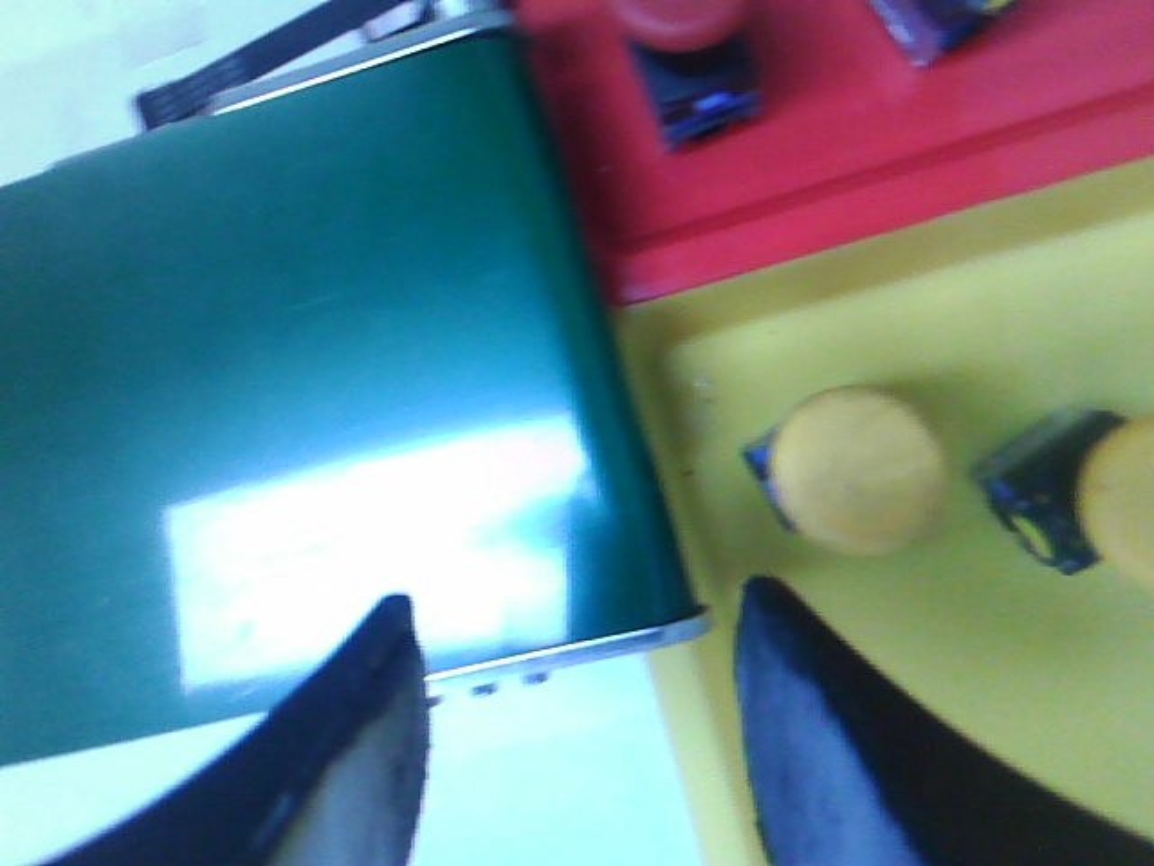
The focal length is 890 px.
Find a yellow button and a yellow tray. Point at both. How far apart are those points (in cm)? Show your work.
Yellow button: at (855, 464), depth ~ 20.0 cm
Yellow tray: at (1003, 314), depth ~ 27.0 cm
Difference in the image plane ~ 7.8 cm
Depth difference = 27.0 - 20.0 = 7.0 cm
Total distance = sqrt(difference in the image plane**2 + depth difference**2) = sqrt(7.8**2 + 7.0**2) = 10.5 cm
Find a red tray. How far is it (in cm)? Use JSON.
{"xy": [868, 143], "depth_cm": 27.4}
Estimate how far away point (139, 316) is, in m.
0.229
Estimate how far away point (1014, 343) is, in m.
0.269
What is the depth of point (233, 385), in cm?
22.5
